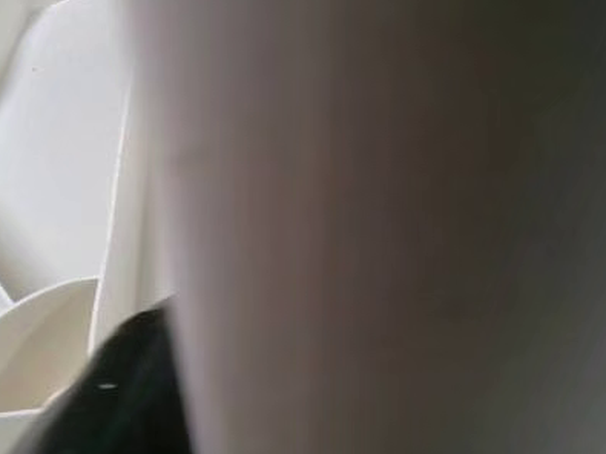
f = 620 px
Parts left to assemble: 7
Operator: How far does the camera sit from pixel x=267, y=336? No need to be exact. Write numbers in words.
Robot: Sixty-two millimetres
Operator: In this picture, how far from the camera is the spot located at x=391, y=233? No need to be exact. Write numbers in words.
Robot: Fifty-two millimetres
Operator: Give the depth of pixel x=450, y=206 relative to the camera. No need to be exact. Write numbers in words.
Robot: Fifty millimetres
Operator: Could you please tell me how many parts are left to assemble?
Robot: 7 parts
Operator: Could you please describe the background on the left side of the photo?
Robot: It shows pale, off-white smooth surfaces, including a curved piece near the lower left.
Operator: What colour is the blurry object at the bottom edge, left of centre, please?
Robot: Black
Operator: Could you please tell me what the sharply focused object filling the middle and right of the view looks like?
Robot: The object filling the middle and right is actually very blurry rather than sharply focused, and it looks like a smooth greyish-brown shape.
